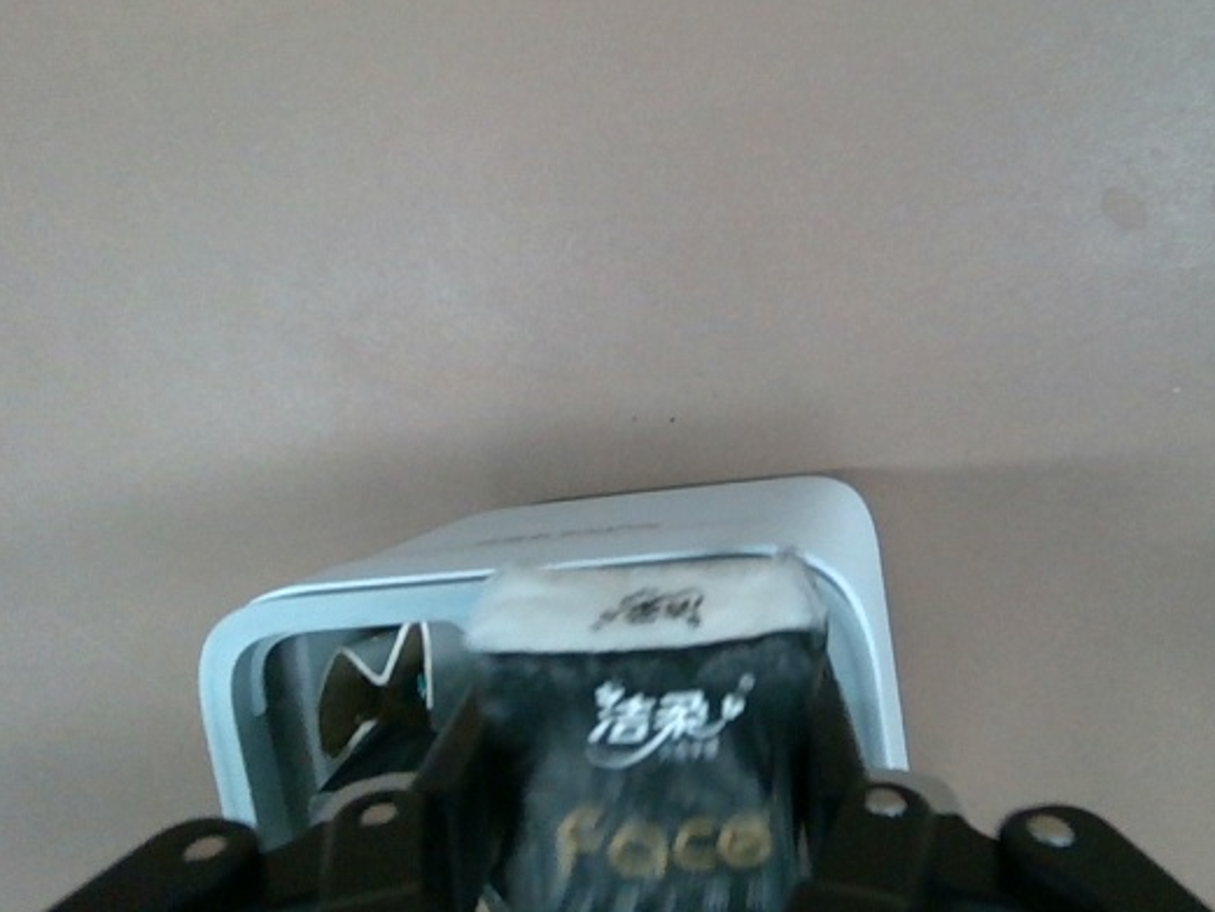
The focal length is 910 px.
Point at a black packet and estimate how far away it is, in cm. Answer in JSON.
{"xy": [651, 775], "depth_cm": 12.0}
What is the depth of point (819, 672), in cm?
12.5
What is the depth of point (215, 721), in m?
0.20
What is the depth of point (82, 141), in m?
0.34
